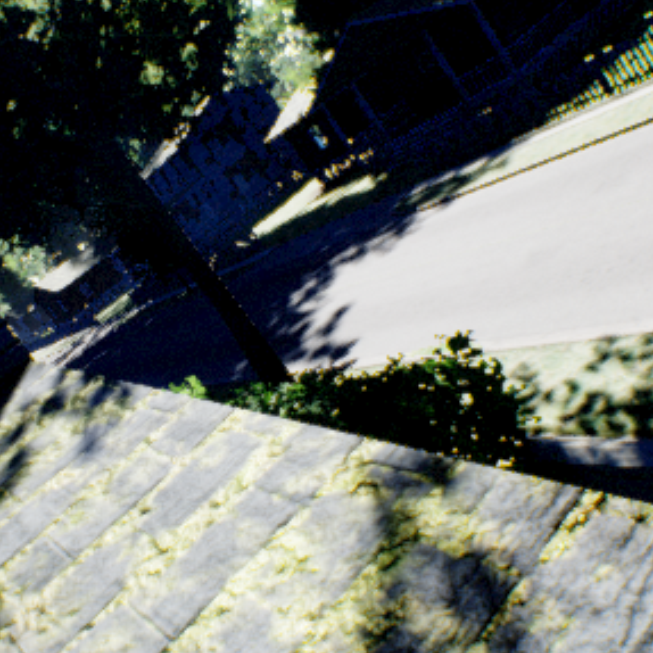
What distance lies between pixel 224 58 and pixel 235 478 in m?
47.4

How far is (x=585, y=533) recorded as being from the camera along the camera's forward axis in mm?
1868

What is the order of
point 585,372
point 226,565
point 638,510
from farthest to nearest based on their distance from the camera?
1. point 585,372
2. point 226,565
3. point 638,510

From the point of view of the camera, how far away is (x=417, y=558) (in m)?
2.00

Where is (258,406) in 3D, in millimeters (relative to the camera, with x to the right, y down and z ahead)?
(-1030, 1117, 10307)

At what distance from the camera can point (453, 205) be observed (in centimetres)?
2232

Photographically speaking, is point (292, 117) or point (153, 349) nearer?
point (153, 349)

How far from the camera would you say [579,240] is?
47.1ft

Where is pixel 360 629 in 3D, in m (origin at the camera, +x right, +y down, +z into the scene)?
(0.07, 0.75, 1.87)

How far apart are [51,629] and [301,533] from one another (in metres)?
0.93

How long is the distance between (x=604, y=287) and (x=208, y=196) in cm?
5175

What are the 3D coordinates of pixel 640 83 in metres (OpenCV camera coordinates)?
(8.08, -6.56, 21.51)

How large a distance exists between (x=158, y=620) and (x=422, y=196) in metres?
24.2

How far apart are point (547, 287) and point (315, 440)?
37.0ft

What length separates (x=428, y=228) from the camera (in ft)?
71.2

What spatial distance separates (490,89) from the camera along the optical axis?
31060 mm

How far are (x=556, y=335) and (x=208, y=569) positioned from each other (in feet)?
32.9

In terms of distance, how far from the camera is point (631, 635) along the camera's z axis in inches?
63.5

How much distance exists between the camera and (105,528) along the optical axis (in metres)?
2.74

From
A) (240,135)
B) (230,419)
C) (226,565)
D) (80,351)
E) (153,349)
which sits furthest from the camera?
(240,135)

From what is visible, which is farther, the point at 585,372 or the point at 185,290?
the point at 185,290

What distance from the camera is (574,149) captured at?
64.5 ft

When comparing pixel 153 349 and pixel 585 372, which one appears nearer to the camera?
pixel 585 372
